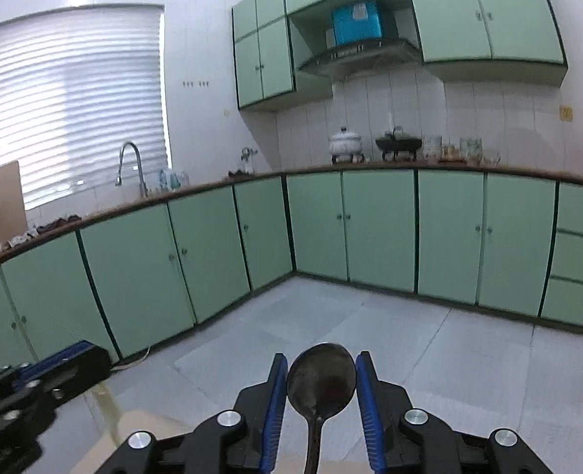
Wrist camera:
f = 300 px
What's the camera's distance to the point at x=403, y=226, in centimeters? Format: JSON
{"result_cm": 158.9}
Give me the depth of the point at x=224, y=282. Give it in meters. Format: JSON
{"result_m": 1.776}
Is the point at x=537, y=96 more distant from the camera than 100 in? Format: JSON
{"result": false}
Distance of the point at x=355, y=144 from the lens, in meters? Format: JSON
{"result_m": 1.949}
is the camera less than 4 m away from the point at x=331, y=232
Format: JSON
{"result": true}
